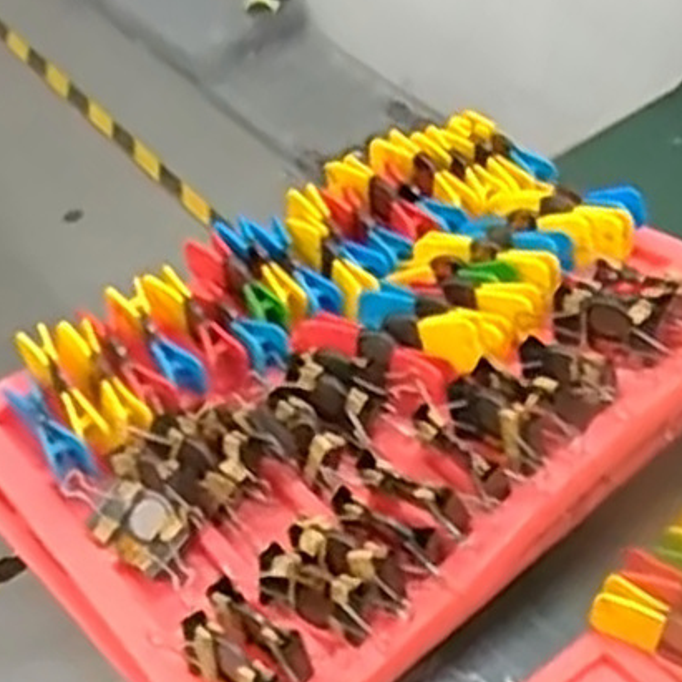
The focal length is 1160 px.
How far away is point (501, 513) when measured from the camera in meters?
0.70

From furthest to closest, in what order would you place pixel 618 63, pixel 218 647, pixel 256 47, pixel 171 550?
pixel 256 47 → pixel 618 63 → pixel 171 550 → pixel 218 647

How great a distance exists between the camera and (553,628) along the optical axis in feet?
2.52

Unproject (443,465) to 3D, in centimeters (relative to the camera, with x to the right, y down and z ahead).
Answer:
(6.7, 8.1, 75.4)

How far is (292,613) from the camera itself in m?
0.69

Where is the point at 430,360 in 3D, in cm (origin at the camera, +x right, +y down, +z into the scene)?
(6.1, 1.4, 78.5)

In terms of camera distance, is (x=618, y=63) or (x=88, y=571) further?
(x=618, y=63)

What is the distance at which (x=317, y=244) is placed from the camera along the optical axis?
0.87m

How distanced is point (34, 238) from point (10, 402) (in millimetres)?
1367

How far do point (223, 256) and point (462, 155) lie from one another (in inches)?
8.80

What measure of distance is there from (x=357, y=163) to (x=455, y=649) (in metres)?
0.39

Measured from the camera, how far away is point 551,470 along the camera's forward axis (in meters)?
0.71

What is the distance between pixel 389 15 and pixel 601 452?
1864 millimetres

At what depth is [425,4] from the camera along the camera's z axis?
94.23 inches

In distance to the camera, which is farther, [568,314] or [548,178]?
[548,178]

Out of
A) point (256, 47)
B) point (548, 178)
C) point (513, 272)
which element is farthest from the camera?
point (256, 47)

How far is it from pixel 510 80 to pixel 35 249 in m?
0.99

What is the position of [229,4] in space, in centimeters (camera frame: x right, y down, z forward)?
(-24.0, -72.8, 255.4)

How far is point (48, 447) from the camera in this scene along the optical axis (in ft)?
2.46

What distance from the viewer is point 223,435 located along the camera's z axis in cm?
74.7

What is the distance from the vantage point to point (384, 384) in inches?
30.51

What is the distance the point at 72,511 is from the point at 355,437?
7.40 inches

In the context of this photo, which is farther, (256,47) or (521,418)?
(256,47)
